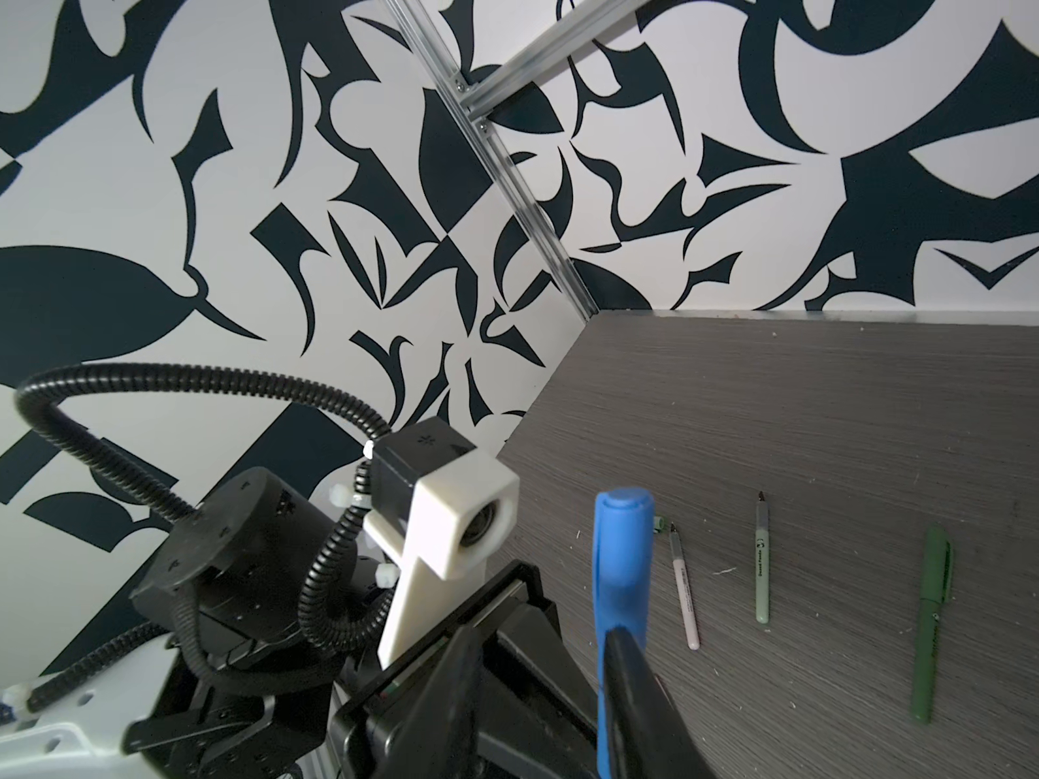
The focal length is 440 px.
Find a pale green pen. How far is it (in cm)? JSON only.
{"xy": [763, 563], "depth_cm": 41.6}
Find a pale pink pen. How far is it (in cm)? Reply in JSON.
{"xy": [685, 589], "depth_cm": 44.2}
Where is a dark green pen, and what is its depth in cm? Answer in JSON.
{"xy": [930, 625], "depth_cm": 32.4}
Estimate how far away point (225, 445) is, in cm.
58.3
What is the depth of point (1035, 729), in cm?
27.7
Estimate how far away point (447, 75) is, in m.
0.670
